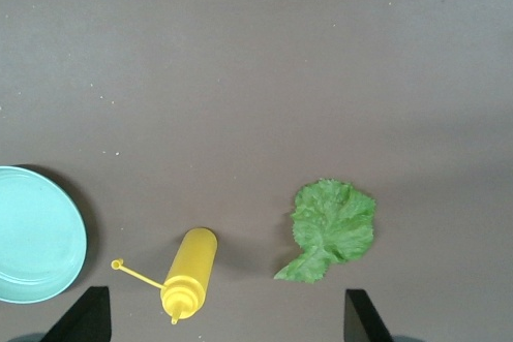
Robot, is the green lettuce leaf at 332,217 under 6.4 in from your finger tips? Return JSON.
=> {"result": false}
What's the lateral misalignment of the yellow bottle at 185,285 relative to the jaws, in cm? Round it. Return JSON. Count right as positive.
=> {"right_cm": -6}
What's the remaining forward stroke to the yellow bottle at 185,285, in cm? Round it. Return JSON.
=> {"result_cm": 24}
